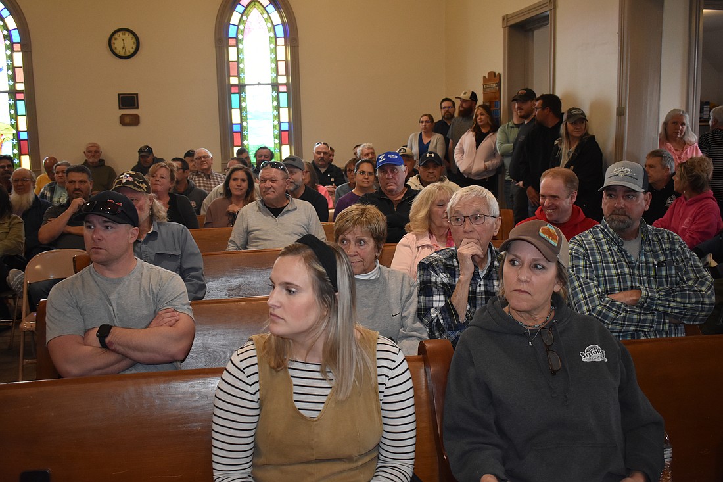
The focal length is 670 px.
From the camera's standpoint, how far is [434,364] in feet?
6.74

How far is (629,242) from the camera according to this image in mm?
2957

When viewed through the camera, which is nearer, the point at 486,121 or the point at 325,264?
the point at 325,264

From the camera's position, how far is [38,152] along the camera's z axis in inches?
420

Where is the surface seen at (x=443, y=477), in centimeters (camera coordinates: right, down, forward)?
(25, 71, 202)

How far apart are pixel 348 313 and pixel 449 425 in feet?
1.47

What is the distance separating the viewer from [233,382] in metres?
1.73

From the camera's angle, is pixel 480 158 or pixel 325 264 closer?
pixel 325 264

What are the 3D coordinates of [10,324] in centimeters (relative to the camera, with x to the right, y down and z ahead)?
(-328, 78, 627)

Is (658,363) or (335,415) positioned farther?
(658,363)

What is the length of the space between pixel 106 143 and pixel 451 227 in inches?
356

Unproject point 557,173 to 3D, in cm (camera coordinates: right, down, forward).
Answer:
(106, -37, 362)

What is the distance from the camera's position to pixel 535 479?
1816 millimetres

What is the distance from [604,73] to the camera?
6.42m

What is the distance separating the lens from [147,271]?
8.46 ft

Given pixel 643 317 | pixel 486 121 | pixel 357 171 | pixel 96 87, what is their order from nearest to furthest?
1. pixel 643 317
2. pixel 357 171
3. pixel 486 121
4. pixel 96 87

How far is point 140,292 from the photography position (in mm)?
2521

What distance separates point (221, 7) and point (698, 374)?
396 inches

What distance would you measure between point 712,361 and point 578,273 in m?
0.75

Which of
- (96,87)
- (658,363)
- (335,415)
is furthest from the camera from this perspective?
(96,87)

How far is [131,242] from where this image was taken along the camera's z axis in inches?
102

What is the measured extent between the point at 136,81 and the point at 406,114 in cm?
442

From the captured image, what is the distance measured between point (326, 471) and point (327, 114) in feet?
32.1
